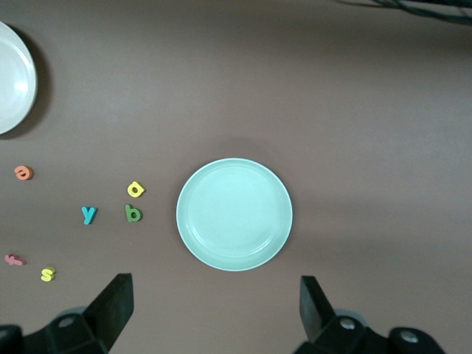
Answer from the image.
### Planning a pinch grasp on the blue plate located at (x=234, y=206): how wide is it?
roughly 19.9 cm

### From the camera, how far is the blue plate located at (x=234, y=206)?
Approximately 50.6 cm.

